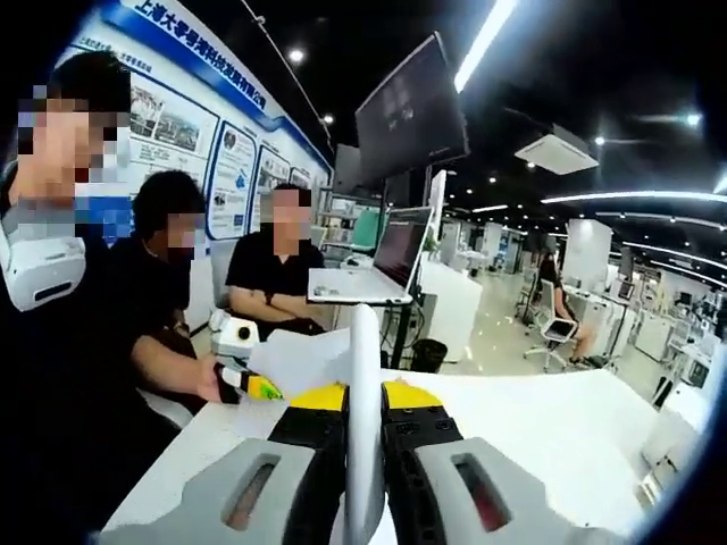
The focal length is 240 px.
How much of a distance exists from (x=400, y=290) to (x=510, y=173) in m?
4.603

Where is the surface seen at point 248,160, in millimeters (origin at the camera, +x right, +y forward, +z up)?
(-1186, 2035, 1177)

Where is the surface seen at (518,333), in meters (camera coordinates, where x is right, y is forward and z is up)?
(2.381, 3.061, -0.891)

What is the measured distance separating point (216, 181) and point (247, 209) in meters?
0.629

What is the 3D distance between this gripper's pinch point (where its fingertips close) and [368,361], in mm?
26

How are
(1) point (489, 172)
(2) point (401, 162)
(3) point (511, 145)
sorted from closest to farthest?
1. (2) point (401, 162)
2. (3) point (511, 145)
3. (1) point (489, 172)

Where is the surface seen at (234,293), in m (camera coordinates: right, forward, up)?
(-0.568, 0.937, -0.079)

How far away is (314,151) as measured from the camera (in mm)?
3951

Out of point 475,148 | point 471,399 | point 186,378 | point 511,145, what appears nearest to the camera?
point 186,378

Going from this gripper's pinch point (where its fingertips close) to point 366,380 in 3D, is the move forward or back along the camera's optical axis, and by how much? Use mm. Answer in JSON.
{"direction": "back", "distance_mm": 33}

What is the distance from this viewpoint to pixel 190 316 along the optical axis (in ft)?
5.234

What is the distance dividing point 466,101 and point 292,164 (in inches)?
100.18

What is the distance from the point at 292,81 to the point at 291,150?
3.529ft

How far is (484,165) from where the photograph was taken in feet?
12.435

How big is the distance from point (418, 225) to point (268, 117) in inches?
99.53

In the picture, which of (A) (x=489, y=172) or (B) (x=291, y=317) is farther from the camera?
(A) (x=489, y=172)

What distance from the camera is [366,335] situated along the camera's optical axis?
125 mm

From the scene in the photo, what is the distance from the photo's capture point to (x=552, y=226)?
4807mm

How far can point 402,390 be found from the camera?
98 millimetres

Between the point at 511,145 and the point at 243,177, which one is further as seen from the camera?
the point at 511,145

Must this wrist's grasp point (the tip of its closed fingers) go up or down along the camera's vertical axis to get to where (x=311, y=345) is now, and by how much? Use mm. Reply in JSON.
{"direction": "down", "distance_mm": 30}

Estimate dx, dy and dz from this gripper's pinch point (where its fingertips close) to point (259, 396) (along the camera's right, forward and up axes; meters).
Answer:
(-0.148, 0.134, -0.103)

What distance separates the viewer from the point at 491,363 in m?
2.151

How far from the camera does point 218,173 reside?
5.321ft

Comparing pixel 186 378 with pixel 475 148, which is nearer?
pixel 186 378

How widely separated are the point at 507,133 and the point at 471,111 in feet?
2.149

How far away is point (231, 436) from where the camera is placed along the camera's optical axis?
251 mm
